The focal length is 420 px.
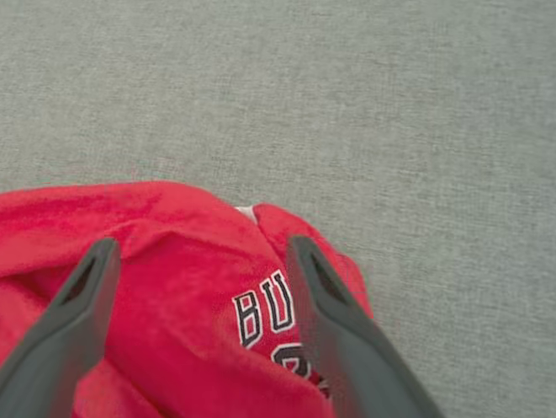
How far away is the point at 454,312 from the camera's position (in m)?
0.190

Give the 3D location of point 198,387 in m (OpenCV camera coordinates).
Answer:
(-0.030, 0.069, 0.156)

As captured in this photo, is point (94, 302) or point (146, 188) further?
point (146, 188)

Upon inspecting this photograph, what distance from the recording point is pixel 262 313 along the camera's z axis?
16.3 cm

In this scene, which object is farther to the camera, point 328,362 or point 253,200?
point 253,200

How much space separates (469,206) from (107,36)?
0.734 ft

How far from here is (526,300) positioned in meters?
0.191

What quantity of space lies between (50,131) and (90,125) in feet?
0.088

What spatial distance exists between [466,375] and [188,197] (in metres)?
0.133

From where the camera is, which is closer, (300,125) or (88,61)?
(300,125)

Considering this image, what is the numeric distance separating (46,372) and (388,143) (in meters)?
0.186

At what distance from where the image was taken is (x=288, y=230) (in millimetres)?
180

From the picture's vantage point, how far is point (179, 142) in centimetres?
21.9

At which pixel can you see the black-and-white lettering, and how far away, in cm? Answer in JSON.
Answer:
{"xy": [249, 320], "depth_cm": 16.2}

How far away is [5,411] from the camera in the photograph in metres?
0.056

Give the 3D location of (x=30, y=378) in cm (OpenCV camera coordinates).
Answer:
(-4.1, 2.9, 6.2)

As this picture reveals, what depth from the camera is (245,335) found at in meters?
0.159

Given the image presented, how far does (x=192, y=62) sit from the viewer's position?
0.237 meters
